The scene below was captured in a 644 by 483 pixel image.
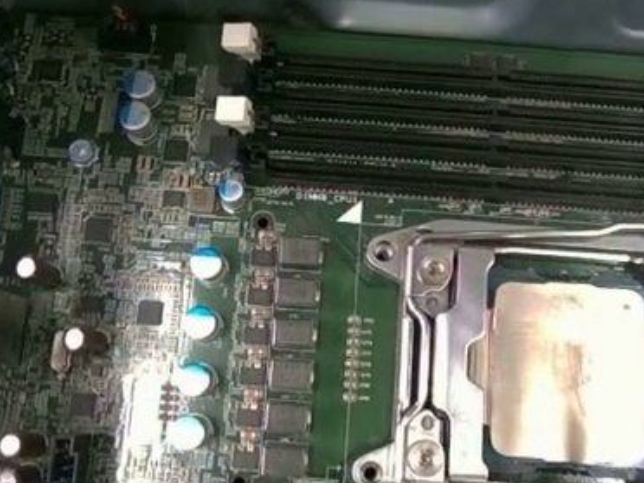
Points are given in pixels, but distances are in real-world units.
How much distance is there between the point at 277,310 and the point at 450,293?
0.04m

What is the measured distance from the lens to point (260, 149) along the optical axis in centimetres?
17.3

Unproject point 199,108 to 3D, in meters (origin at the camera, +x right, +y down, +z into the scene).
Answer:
(-0.033, -0.036, 0.189)

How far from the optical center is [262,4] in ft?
0.61

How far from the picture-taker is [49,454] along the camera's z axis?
16.7cm

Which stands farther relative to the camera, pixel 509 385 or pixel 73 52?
pixel 73 52

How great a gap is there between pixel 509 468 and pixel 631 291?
54mm

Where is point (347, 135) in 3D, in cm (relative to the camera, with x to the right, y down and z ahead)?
(0.7, -2.8, 18.4)

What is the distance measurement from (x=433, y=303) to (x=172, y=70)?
9.5 cm

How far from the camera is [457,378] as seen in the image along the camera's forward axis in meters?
0.17

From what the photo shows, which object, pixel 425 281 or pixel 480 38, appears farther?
pixel 480 38

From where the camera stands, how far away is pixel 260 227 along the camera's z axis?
181mm

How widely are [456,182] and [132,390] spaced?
0.10 m

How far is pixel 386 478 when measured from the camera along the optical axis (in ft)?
0.54

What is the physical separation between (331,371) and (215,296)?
0.115ft

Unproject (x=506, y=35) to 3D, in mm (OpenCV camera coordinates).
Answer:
(52, -58, 192)

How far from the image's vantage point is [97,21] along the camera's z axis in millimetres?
195

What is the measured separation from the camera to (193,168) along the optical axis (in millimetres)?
185

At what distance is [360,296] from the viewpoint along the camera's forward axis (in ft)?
0.58

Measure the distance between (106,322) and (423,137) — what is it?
0.10 meters
